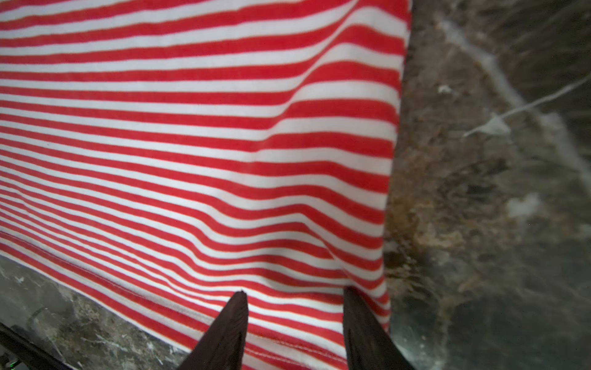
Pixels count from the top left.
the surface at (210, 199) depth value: 10.8 centimetres
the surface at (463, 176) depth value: 7.1 centimetres
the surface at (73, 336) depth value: 22.9 centimetres
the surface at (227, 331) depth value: 7.0 centimetres
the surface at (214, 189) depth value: 10.5 centimetres
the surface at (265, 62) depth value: 8.0 centimetres
